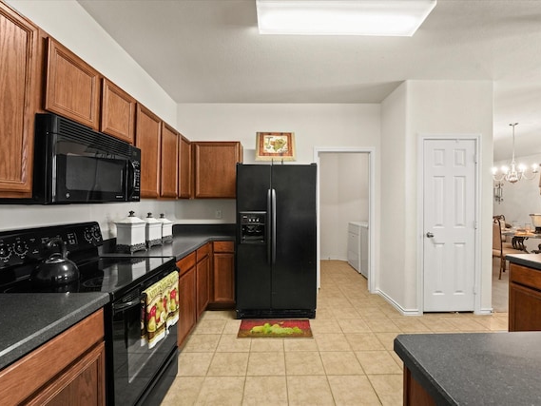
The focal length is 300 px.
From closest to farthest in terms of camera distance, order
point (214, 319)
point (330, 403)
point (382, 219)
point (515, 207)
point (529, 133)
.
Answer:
1. point (330, 403)
2. point (214, 319)
3. point (382, 219)
4. point (529, 133)
5. point (515, 207)

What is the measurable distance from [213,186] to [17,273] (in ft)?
8.03

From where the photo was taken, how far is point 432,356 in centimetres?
75

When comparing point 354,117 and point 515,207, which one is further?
point 515,207

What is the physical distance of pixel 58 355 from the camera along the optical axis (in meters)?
1.04

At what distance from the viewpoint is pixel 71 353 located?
1.12m

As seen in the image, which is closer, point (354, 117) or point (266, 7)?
point (266, 7)

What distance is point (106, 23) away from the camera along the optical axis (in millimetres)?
2414

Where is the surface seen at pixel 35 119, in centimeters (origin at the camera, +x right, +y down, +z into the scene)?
(-107, -38, 141)

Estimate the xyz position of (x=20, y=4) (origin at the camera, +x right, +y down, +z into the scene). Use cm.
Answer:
(-140, -111, 173)

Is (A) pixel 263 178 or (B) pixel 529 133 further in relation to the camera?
(B) pixel 529 133

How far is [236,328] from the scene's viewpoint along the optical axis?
311 centimetres

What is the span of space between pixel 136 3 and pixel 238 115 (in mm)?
2105

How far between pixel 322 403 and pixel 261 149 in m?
2.71

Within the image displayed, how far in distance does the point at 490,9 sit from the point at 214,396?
3.34 metres

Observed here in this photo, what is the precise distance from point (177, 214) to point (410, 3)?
344 cm

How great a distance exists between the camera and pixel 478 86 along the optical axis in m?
3.40

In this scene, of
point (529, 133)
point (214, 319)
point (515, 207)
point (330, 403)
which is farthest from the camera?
point (515, 207)

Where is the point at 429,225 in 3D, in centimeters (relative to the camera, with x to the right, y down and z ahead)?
(180, 26, 340)

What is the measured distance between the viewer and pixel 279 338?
2.88 meters

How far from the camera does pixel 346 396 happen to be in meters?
2.01

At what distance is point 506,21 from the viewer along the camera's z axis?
2304 mm

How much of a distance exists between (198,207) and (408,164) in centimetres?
271
